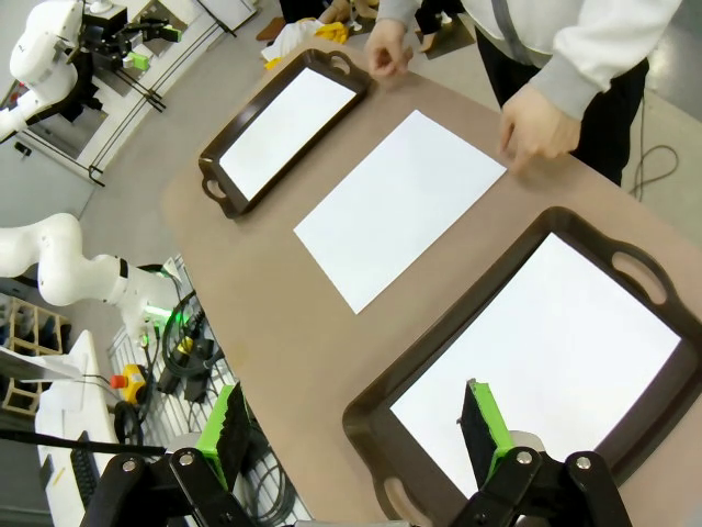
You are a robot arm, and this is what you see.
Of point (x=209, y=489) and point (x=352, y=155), point (x=352, y=155) is lower.
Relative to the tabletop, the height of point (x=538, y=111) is 4.4in.
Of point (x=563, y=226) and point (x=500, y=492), point (x=500, y=492) is higher.
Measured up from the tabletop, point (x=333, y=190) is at 0.0in.
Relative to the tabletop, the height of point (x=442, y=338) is 0.6in.
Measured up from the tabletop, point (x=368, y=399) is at 0.8in.
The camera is 18.6in above the tabletop.
